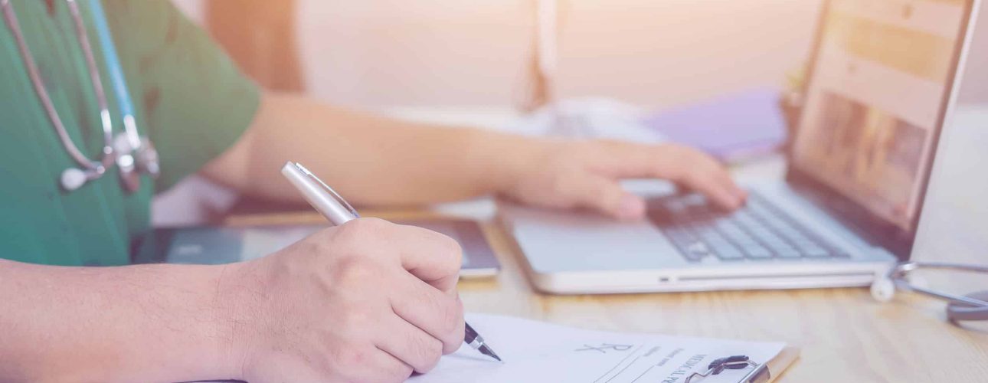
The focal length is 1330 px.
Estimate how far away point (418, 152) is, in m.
0.914
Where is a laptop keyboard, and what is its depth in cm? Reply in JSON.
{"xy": [735, 230], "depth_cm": 80.1}
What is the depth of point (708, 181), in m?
0.853
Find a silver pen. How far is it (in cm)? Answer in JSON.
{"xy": [347, 214], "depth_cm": 64.3}
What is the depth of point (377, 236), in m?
0.611
